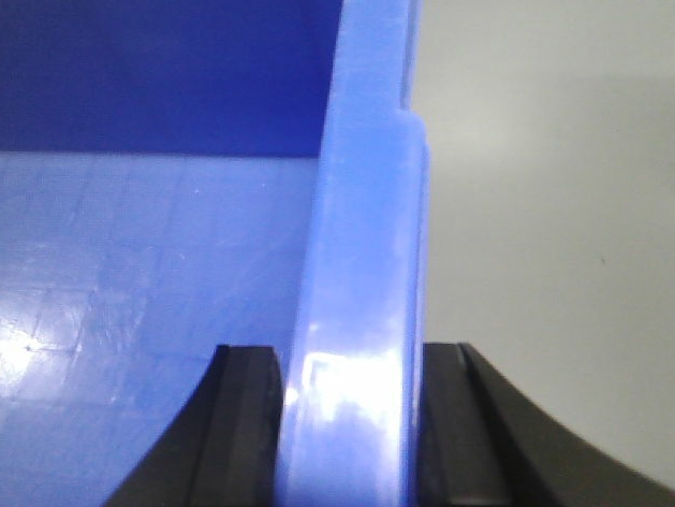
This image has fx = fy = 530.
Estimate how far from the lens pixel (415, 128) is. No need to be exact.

11 centimeters

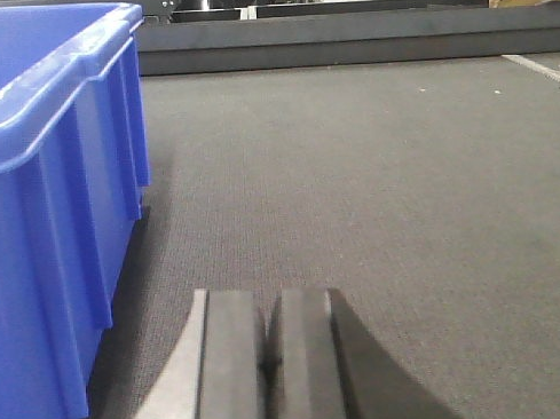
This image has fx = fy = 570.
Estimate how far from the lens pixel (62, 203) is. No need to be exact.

25 centimeters

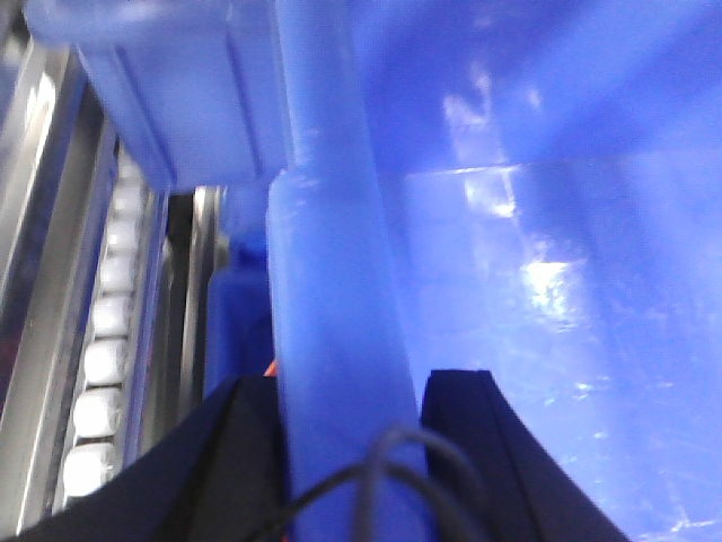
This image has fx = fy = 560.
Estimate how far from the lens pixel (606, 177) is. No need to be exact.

32 centimeters

